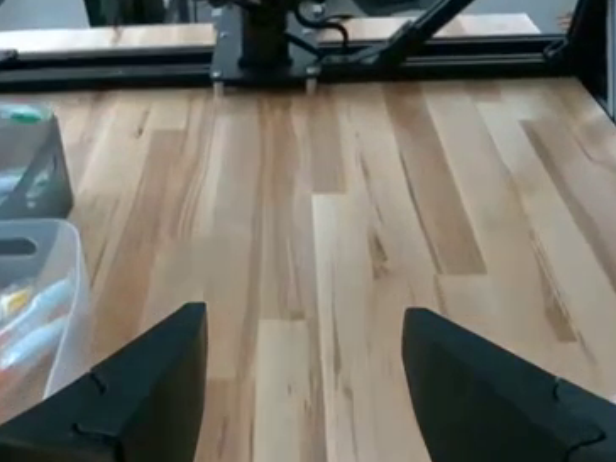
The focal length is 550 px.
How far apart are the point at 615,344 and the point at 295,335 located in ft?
0.717

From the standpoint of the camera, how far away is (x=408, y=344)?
0.349ft

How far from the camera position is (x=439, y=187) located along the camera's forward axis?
517 millimetres

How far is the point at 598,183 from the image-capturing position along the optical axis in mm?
521

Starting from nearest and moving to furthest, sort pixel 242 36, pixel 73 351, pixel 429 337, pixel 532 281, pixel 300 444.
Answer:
pixel 429 337 < pixel 300 444 < pixel 73 351 < pixel 532 281 < pixel 242 36

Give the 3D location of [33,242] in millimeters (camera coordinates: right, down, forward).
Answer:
(-190, 8, 362)

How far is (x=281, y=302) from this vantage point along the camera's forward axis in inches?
16.25

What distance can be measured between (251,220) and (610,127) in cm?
39.0

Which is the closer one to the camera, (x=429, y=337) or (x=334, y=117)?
(x=429, y=337)

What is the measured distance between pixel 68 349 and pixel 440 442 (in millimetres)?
327

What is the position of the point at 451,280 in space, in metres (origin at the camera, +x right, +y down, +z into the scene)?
(0.109, 0.038, 0.431)

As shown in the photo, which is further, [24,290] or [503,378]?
[24,290]

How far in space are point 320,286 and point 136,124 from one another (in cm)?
31.2

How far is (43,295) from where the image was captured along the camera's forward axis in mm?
359

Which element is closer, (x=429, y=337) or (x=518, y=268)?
(x=429, y=337)

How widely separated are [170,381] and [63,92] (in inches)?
26.45

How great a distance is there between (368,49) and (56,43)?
1.406ft

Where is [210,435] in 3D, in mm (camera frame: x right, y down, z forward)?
(-61, 127, 332)

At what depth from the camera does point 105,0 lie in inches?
63.65

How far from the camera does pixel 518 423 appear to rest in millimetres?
70

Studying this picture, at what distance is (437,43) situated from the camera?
0.702 metres

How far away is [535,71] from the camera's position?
67.2 cm

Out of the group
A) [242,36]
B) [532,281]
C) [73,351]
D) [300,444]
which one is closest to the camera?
[300,444]
